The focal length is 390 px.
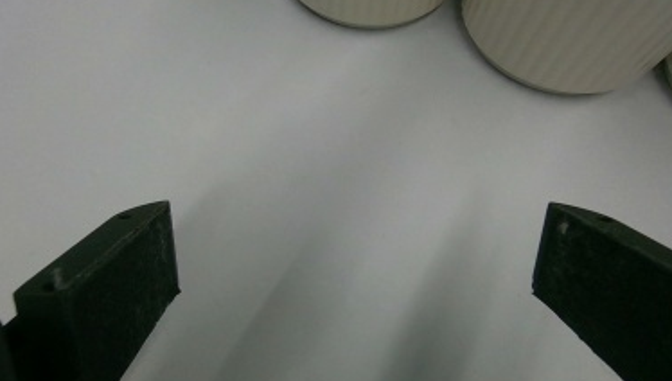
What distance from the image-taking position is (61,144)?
5.83 inches

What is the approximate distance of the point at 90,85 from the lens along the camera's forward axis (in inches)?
6.32

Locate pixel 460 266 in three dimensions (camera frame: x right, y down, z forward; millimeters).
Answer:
(43, 26, 136)

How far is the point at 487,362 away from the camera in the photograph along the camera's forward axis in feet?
0.40

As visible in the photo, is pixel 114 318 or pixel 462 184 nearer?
pixel 114 318

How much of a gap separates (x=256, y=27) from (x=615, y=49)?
0.14 m

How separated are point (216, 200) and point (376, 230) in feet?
0.19

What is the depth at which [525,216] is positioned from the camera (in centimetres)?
14.5

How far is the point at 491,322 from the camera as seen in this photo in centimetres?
12.8

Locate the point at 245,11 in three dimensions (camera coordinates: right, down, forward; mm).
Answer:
(-43, -84, 182)

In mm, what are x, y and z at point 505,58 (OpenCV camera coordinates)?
(69, -54, 162)

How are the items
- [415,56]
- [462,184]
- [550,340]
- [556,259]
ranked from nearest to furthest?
[556,259]
[550,340]
[462,184]
[415,56]

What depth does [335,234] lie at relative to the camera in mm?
138

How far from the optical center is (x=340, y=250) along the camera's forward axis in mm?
136

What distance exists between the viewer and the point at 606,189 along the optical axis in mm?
151

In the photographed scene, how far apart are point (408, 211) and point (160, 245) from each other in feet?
0.29

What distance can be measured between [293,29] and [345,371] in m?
0.14

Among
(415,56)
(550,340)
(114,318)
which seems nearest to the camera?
(114,318)

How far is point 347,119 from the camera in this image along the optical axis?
159 millimetres

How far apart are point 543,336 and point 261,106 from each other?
0.430ft

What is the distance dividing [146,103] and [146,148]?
2.2 cm

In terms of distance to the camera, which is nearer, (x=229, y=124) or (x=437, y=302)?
(x=437, y=302)
